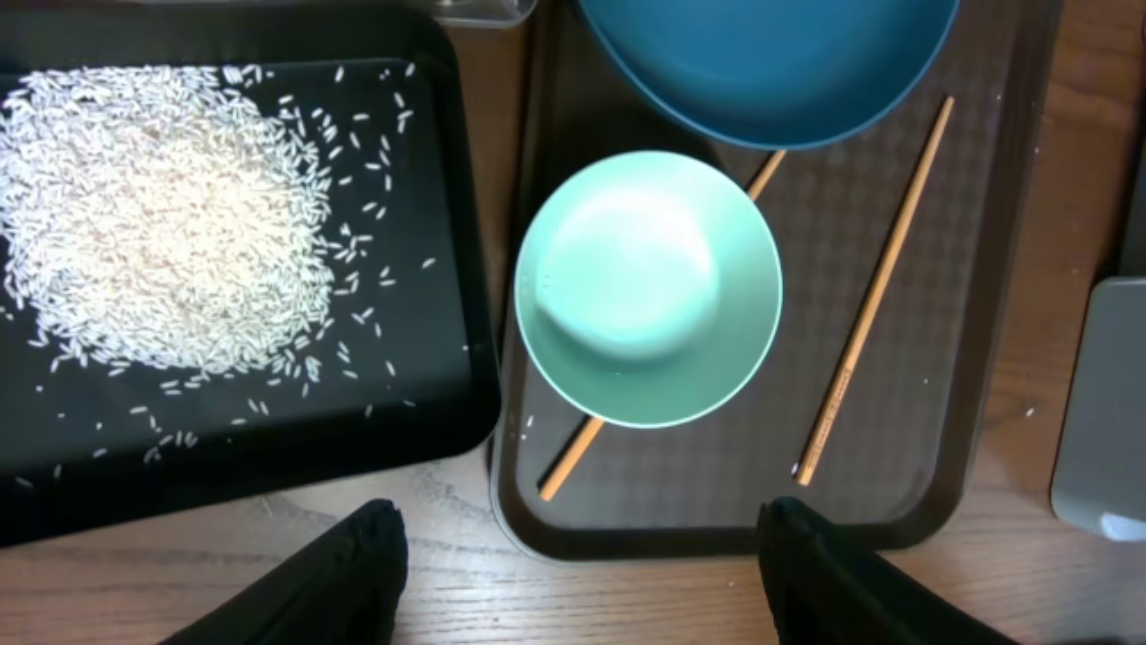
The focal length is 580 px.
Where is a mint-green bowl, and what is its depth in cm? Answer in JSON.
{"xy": [650, 280], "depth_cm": 29.8}
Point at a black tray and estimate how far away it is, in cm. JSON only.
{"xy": [308, 445], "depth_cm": 27.1}
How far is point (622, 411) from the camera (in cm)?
26.9
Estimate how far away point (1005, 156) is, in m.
0.353
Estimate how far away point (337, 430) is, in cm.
27.4
